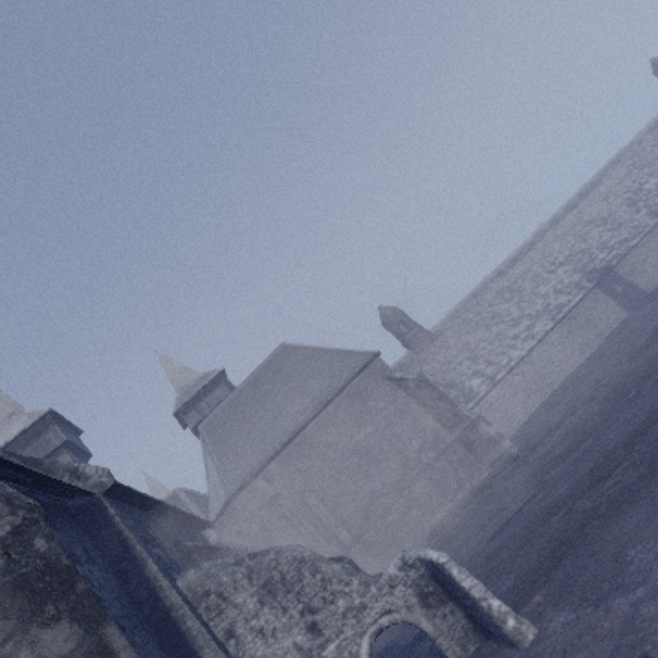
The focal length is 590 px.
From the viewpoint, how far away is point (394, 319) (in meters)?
48.5

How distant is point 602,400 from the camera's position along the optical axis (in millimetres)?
23072

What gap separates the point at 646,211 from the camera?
47618 mm

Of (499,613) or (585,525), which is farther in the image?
(585,525)

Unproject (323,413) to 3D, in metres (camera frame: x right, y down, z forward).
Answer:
(-0.51, 4.13, 28.86)

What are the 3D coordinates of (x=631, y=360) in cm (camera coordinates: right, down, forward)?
(1152, 126, 2550)

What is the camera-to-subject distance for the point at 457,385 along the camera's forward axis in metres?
42.4

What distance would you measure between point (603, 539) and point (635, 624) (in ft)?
11.1

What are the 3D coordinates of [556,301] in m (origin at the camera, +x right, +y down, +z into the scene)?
(15.30, -1.87, 44.44)

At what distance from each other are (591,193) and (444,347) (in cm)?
1963

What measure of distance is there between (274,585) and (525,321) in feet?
119

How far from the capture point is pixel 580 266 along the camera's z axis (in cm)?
4626

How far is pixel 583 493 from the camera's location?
14448 mm

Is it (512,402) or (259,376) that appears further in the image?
(512,402)

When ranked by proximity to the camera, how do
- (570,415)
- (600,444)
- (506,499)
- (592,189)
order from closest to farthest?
(600,444) < (506,499) < (570,415) < (592,189)

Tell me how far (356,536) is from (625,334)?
18610 mm

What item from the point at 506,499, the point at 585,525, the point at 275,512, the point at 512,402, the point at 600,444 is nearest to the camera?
the point at 585,525

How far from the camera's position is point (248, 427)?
3045 cm

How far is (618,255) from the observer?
45.1m

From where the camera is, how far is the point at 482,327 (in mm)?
46173

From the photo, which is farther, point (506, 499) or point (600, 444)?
point (506, 499)

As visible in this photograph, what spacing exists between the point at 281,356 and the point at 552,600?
23.3 metres

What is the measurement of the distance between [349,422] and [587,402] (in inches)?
389
